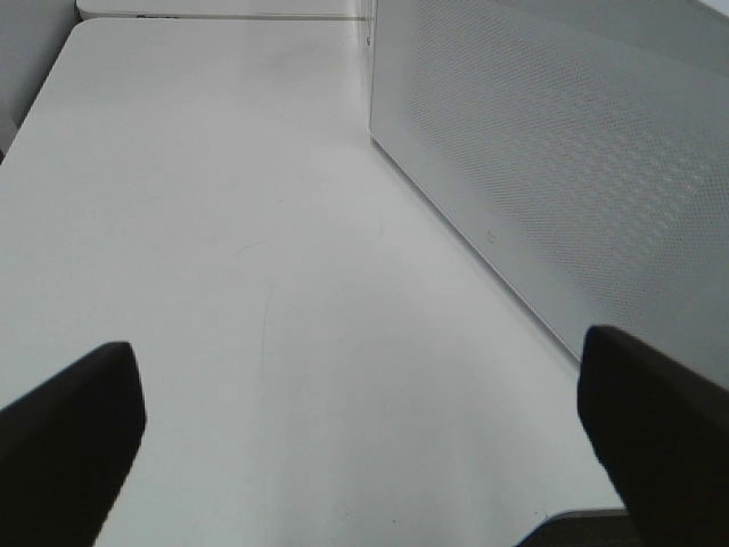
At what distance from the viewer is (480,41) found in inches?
13.97

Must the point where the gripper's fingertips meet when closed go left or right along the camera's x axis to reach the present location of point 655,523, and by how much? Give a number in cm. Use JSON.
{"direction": "right", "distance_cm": 5.0}

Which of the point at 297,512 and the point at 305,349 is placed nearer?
the point at 297,512

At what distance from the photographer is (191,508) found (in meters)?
0.316

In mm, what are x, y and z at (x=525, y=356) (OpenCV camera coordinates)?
(112, 74, 386)

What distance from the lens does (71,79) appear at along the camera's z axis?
23.88 inches

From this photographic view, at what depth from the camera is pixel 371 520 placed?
31.4 cm

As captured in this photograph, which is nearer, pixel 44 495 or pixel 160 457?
pixel 44 495

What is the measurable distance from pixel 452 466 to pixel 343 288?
148 mm

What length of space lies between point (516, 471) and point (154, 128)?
1.451ft

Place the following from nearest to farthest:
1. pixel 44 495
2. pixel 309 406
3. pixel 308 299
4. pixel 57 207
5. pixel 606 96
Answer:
pixel 44 495, pixel 606 96, pixel 309 406, pixel 308 299, pixel 57 207

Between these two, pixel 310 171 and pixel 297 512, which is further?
pixel 310 171

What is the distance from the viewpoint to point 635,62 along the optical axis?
0.862 ft

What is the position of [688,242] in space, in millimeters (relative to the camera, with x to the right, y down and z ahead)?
(155, -3, 271)

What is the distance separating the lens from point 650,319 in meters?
0.309

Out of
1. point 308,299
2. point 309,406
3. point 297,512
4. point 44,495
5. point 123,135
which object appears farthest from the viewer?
point 123,135

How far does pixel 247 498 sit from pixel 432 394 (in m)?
0.128

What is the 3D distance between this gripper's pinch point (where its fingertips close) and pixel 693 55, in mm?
212

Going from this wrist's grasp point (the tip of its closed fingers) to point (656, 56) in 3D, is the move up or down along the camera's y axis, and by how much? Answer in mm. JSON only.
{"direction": "up", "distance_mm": 117}

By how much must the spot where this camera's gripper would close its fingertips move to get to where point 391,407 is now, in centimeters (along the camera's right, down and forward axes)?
(1.8, 6.9, 23.8)

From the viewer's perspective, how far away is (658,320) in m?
0.304

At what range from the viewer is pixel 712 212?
254 mm

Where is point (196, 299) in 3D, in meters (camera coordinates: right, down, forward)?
(-0.122, 0.037, 0.414)

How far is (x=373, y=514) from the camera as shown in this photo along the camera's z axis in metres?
0.316

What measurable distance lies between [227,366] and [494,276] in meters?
0.209

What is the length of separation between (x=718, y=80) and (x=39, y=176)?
509 mm

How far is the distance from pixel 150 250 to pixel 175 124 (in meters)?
0.167
